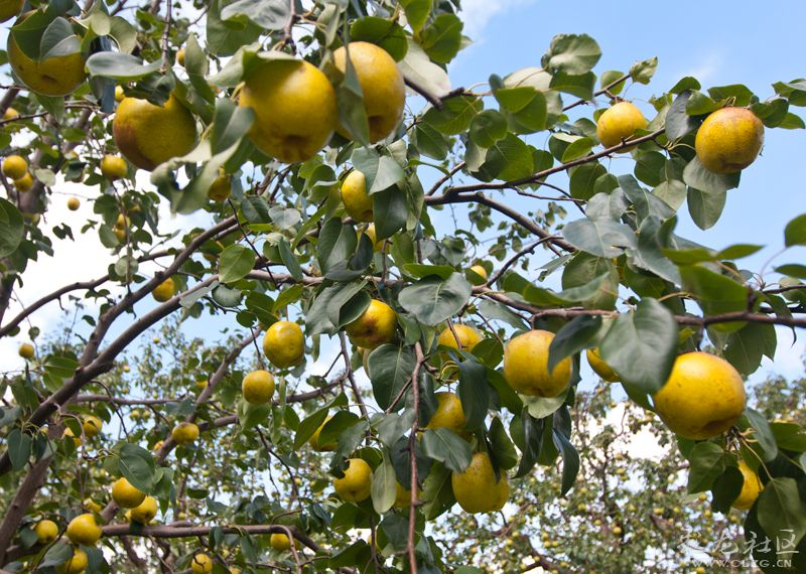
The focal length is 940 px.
(1) The green leaf at x=642, y=345: more than 0.4 metres from the lens or not?
(A) No
(B) Yes
Solution: (B) Yes
(2) Find the depth of the yellow pear at x=290, y=109.
(A) 0.419 metres
(B) 0.724 metres
Solution: (B) 0.724 metres
(3) Depth order question: does the surface at x=709, y=371 come after the surface at x=45, y=69 going away from the camera?
(A) Yes
(B) No
Solution: (B) No
(4) Please give distance of the green leaf at x=642, y=345 from the yellow pear at x=290, y=109.
(A) 0.871 metres
(B) 1.419 metres
(C) 0.535 metres
(D) 0.329 metres
Solution: (D) 0.329 metres
(5) Hey, which is nearer the camera, the surface at x=251, y=68 or the surface at x=803, y=463?
(A) the surface at x=803, y=463
(B) the surface at x=251, y=68
Solution: (B) the surface at x=251, y=68
(6) What distance is there between the surface at x=251, y=68 and the surface at x=45, y=69?
(A) 0.386 metres
(B) 0.184 metres
Solution: (A) 0.386 metres
(7) how far is it the surface at x=803, y=463 to the surface at x=709, y=371
(A) 0.219 metres
(B) 0.150 metres
(C) 0.103 metres
(D) 0.071 metres
Solution: (A) 0.219 metres
